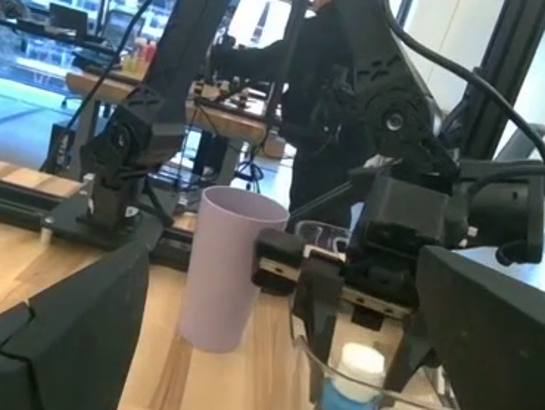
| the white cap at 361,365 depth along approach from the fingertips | 12.1 centimetres |
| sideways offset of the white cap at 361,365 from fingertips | right 5.7 centimetres |
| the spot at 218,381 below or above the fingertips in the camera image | below |
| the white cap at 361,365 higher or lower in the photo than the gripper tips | lower |
